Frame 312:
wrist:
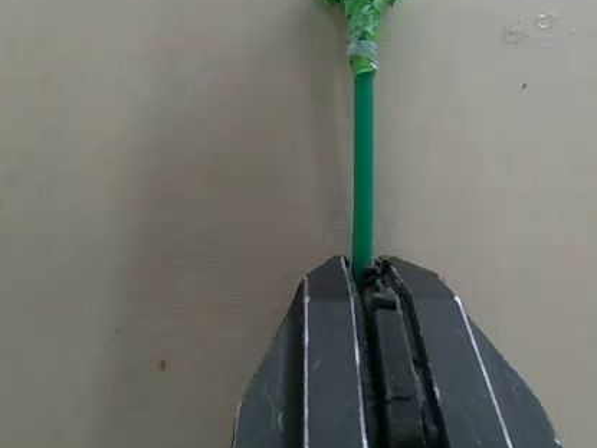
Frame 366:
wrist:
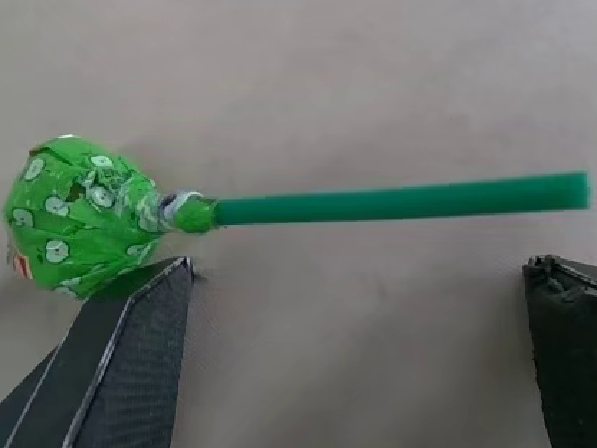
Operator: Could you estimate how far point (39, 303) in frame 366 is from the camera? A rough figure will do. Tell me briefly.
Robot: The depth of point (39, 303) in frame 366 is 4 inches.
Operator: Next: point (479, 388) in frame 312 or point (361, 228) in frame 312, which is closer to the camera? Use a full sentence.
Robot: Of point (361, 228) in frame 312 and point (479, 388) in frame 312, the one nearer the lens is point (479, 388) in frame 312.
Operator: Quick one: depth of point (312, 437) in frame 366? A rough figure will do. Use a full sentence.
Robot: The distance between the lens and point (312, 437) in frame 366 is 4 inches.
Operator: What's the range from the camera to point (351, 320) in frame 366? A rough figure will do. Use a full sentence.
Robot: Judging by eye, point (351, 320) in frame 366 is 4 inches from the camera.
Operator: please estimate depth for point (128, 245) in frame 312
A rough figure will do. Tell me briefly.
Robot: The depth of point (128, 245) in frame 312 is 4 inches.
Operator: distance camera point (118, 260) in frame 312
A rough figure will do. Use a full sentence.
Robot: The photo places point (118, 260) in frame 312 at a depth of 4 inches.
